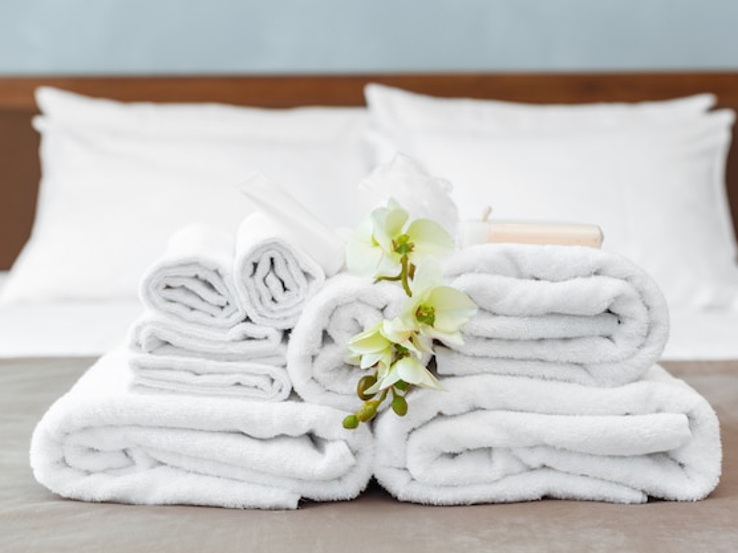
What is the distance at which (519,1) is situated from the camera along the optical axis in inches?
111

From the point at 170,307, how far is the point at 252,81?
1.79 m

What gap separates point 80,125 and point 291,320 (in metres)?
1.58

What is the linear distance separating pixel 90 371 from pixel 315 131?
1.41 m

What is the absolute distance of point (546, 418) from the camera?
1.04 m

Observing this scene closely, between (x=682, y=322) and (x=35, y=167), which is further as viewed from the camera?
(x=35, y=167)

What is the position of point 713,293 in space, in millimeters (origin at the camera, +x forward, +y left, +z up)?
(2188, -687, -34)

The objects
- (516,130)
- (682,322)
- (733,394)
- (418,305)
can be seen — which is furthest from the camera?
(516,130)

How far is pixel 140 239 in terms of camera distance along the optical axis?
7.40 feet

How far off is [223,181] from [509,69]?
35.6 inches

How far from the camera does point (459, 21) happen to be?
282cm

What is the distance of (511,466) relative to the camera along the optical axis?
3.45ft

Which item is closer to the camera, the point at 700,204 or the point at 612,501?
the point at 612,501

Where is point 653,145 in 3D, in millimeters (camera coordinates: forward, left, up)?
(2341, -608, 280)

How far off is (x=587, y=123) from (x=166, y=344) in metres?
1.57

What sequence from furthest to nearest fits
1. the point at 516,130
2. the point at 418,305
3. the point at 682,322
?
the point at 516,130 > the point at 682,322 > the point at 418,305

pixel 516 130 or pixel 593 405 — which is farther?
pixel 516 130

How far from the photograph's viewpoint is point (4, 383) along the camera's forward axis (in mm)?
1502

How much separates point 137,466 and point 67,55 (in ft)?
6.51

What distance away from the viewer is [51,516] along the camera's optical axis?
1.01 metres

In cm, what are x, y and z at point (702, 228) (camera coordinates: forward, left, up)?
(229, -70, 10)

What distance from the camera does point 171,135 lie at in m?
2.43

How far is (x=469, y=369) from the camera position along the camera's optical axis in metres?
1.05
